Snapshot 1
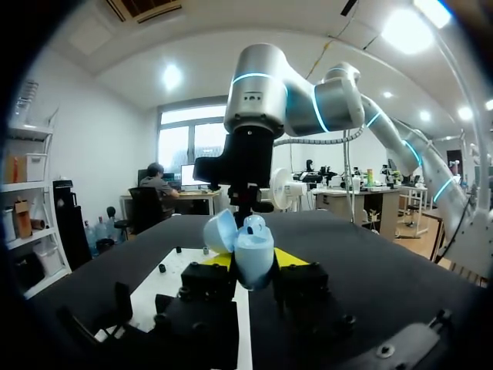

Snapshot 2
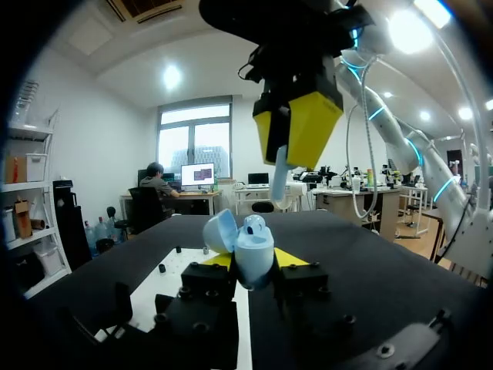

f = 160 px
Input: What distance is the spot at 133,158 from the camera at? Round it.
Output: Its depth is about 2.3 m.
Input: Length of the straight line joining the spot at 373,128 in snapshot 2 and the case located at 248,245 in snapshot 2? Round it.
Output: The distance is about 3.8 m.
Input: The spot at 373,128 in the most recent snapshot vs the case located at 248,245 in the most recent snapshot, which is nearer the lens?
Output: The closer one is the case located at 248,245 in the most recent snapshot.
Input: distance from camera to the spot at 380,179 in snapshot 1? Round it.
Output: The camera is 2.6 m from the spot at 380,179 in snapshot 1.
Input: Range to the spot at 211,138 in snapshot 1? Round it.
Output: 2.9 m, roughly.
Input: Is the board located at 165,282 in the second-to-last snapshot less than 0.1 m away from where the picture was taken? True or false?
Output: False.
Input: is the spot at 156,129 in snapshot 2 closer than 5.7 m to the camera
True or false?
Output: True.
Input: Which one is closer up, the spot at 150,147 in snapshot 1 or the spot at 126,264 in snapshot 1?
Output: That would be the spot at 126,264 in snapshot 1.
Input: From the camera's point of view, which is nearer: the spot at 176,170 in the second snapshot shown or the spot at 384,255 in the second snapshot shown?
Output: The spot at 384,255 in the second snapshot shown.
